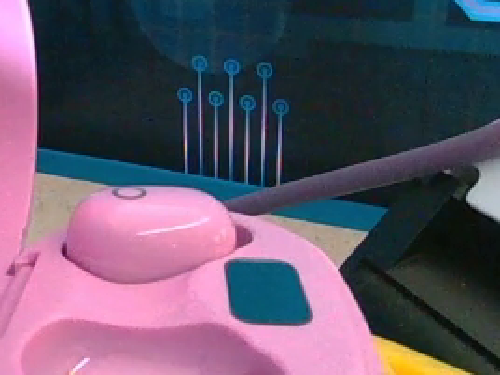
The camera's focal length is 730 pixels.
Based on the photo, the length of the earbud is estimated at 1.9 cm.
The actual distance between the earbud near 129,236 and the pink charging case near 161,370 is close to 1.6 cm.
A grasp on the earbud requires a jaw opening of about 1.1 cm.
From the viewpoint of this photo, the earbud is 8.0 cm away.
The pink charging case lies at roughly 6.8 cm from the camera.
